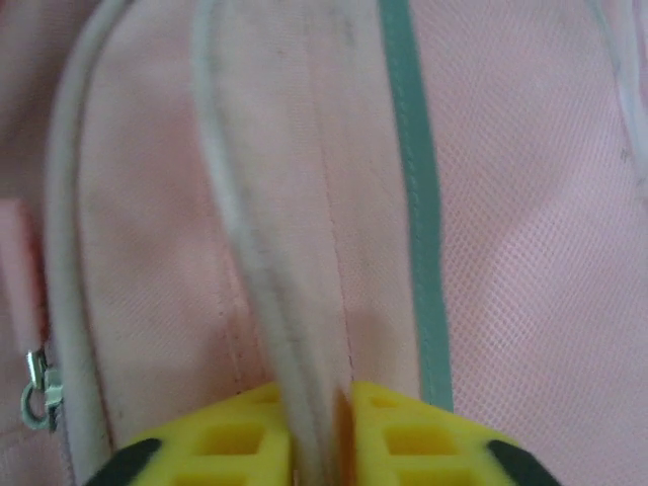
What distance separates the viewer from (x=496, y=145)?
0.119 metres

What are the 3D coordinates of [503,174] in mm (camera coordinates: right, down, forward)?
(54, -22, 119)

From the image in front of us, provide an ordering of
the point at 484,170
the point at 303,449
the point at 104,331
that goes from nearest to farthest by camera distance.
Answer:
the point at 303,449 < the point at 104,331 < the point at 484,170

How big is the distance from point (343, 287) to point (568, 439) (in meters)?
0.090

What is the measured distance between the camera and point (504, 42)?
12.1 centimetres

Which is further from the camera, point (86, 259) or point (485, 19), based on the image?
point (485, 19)

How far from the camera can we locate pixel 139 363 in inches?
3.69

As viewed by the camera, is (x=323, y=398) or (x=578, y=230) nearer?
(x=323, y=398)

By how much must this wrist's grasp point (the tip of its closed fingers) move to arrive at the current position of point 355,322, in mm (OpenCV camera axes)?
(7, -17, 6)

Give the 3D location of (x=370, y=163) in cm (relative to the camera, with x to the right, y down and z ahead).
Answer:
(1.3, -2.3, 10.8)

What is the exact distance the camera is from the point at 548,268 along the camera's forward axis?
122 mm

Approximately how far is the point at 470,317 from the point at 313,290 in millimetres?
55

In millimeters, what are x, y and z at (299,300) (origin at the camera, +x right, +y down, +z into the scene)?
(-5, 11, 80)

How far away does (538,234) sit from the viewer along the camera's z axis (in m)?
0.120

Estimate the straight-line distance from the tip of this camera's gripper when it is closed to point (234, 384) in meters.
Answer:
0.023

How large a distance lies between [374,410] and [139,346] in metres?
0.057

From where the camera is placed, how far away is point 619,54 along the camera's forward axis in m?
0.130

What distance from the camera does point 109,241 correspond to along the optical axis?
0.313 feet

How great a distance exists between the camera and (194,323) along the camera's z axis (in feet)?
0.321

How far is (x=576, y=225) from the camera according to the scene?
0.125 meters

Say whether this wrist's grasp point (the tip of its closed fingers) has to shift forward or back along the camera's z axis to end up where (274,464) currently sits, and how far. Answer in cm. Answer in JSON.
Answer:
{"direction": "back", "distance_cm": 3.4}

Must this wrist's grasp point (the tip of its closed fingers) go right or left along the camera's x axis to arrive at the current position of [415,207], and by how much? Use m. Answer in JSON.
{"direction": "right", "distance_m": 0.025}

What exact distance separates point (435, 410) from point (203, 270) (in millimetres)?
62

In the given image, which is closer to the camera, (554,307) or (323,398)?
(323,398)

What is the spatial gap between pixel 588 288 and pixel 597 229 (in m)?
0.019

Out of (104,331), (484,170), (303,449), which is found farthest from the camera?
(484,170)
